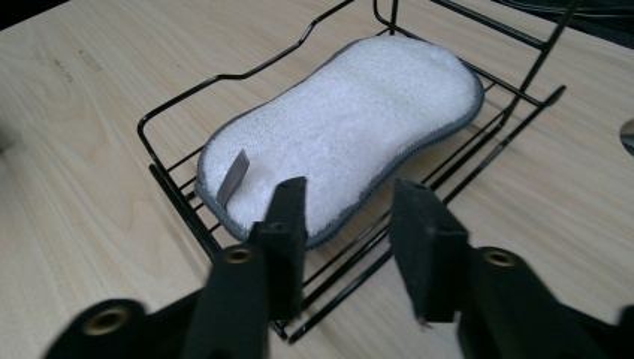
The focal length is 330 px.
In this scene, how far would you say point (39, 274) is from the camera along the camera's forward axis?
7.80 inches

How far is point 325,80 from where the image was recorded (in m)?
0.196

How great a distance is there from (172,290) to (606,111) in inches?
11.99

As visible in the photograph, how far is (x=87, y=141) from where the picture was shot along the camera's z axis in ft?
0.836

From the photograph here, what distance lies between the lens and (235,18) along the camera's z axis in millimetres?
328

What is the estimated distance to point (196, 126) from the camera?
0.251 metres

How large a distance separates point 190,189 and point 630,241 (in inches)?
10.17

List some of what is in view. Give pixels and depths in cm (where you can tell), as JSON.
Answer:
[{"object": "small grey tag", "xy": [234, 178], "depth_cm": 16.0}, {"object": "white sponge", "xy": [344, 135], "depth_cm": 17.1}, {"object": "wire rack", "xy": [184, 202]}]

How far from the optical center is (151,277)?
0.190 metres

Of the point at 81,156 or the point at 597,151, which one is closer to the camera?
the point at 597,151

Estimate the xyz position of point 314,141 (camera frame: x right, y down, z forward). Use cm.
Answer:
(0.0, -2.1, 17.1)

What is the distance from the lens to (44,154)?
9.94 inches

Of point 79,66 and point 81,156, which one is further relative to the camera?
point 79,66

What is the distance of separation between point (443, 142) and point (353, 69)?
0.079 meters

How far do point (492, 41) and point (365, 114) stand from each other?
0.580 feet

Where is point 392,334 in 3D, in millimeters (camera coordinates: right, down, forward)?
(38, 76, 161)

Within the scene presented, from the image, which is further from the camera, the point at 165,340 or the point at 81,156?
the point at 81,156

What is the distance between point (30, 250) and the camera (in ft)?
0.683
